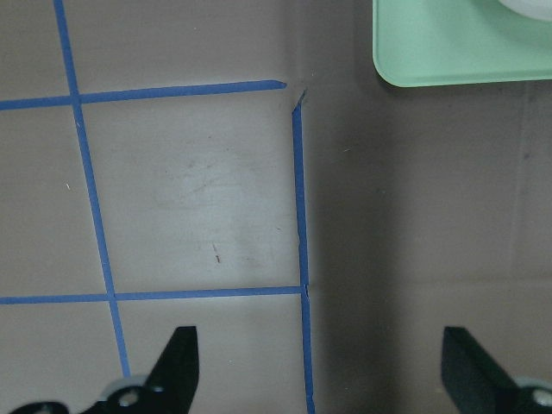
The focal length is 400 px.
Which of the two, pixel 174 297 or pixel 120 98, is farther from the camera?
pixel 174 297

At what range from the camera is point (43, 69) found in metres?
0.430

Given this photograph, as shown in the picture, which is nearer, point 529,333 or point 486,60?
point 486,60

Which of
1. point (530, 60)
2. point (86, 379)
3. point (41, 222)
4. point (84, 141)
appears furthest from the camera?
point (86, 379)

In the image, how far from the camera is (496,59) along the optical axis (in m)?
0.409

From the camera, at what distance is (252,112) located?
1.426 ft

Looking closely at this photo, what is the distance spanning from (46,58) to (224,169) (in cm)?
22.1

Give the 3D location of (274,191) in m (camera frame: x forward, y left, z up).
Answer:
(0.458, 0.009, 0.017)

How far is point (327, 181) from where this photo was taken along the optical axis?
453 mm

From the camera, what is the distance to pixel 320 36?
411 millimetres

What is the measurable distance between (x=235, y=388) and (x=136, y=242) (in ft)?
0.768

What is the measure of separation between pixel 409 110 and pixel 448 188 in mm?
99

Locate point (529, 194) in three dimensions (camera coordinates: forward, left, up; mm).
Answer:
(448, -274, 13)

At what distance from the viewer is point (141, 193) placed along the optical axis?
465 mm

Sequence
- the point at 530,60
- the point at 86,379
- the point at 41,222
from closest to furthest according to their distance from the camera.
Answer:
the point at 530,60, the point at 41,222, the point at 86,379

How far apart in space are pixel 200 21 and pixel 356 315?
0.377 meters

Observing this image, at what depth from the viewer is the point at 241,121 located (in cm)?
43.8

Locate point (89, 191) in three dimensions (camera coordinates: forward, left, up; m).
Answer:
(0.467, 0.225, 0.016)

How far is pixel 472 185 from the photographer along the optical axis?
44.8 centimetres

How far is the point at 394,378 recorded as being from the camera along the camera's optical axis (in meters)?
0.521

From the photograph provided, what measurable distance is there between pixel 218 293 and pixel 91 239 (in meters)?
0.166

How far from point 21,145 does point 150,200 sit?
0.513 feet

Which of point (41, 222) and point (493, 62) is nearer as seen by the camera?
point (493, 62)
